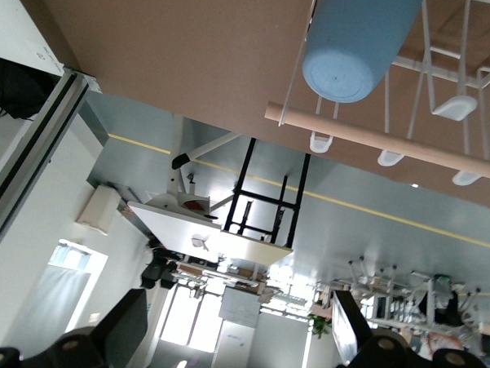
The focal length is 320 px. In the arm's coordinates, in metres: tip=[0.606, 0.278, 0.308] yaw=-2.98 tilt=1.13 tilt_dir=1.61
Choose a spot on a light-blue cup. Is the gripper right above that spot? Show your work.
Light-blue cup: at (365, 34)
Going straight down, the gripper lands at: (302, 58)
Gap right in the image ≈ 0.037 m
Gap up in the image ≈ 0.023 m
Image right, in the arm's axes = (cos(yaw), sin(yaw)) = (cos(-2.98), sin(-2.98)) = (-0.987, -0.161)
Image up, in the arm's axes = (-sin(yaw), cos(yaw)) = (0.161, -0.987)
Move = gap right × image right + gap up × image up = 0.037 × (-0.987, -0.161) + 0.023 × (0.161, -0.987) = (-0.033, -0.029) m
Target = tip + move = (0.606, 0.278) + (-0.033, -0.029) = (0.573, 0.249) m
Distance to move = √((-0.033)² + (-0.029)²) = 0.044 m
Lined up (within 0.02 m)? 0.044 ≥ 0.02, so no
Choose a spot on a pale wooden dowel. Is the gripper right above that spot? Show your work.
Pale wooden dowel: at (389, 139)
Going straight down, the gripper lands at: (302, 58)
Gap right in the image ≈ 0.080 m
Gap up in the image ≈ -0.050 m
Image right, in the arm's axes = (cos(yaw), sin(yaw)) = (cos(-2.98), sin(-2.98)) = (-0.987, -0.161)
Image up, in the arm's axes = (-sin(yaw), cos(yaw)) = (0.161, -0.987)
Move = gap right × image right + gap up × image up = 0.080 × (-0.987, -0.161) + (-0.050) × (0.161, -0.987) = (-0.087, 0.036) m
Target = tip + move = (0.606, 0.278) + (-0.087, 0.036) = (0.519, 0.314) m
Distance to move = √((-0.087)² + 0.036²) = 0.094 m
Lined up (within 0.02 m)? 0.094 ≥ 0.02, so no
